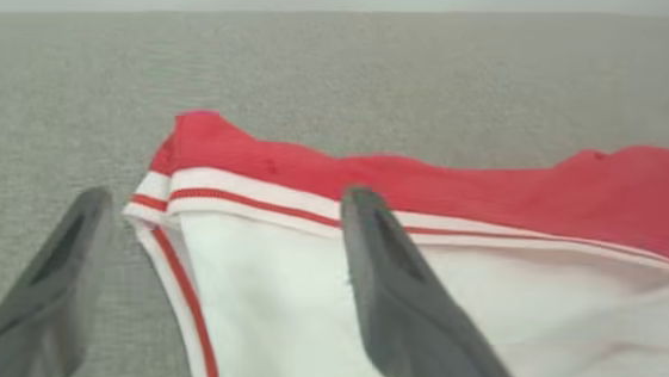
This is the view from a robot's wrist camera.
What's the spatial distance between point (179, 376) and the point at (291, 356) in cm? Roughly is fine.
3

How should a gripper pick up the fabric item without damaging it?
Pinch a fold of the cloth gently and lift slowly so it doesn't snag or stretch.

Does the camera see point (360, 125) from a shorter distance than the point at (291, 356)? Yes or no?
no

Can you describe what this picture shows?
Two dark gripper fingers are positioned over a piece of red and white fabric with striped trim, lying on a grey surface.

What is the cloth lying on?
A grey surface

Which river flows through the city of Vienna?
The Danube

